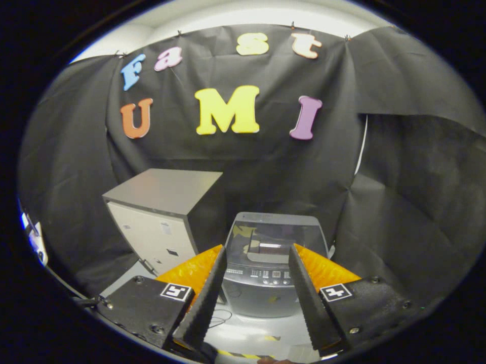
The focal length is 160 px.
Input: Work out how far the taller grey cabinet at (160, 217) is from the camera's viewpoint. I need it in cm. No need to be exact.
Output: The camera is 38 cm from the taller grey cabinet at (160, 217).
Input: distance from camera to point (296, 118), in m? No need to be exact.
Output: It's about 0.78 m away.
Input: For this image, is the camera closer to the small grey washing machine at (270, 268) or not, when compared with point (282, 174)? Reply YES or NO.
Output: YES
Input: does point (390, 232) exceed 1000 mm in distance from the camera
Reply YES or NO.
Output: NO
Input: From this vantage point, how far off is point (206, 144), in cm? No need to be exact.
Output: Approximately 92 cm.
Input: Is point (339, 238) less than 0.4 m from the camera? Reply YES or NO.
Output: NO
